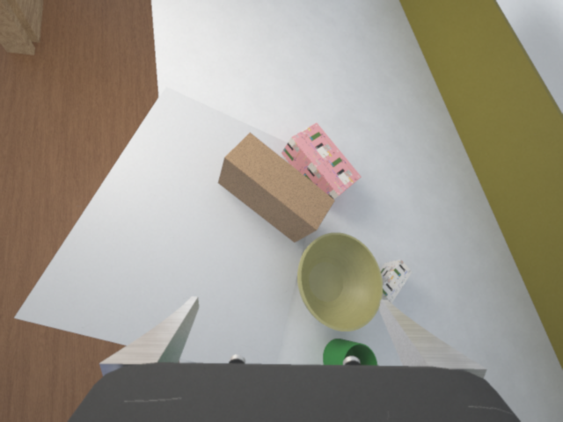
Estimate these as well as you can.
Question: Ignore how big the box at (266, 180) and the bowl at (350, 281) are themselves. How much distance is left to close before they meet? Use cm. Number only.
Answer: 1.4

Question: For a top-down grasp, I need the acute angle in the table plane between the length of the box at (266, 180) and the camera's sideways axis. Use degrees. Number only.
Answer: 34

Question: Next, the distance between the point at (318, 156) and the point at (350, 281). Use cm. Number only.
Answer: 26.5

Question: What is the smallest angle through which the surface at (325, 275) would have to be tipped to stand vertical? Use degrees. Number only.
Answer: 90

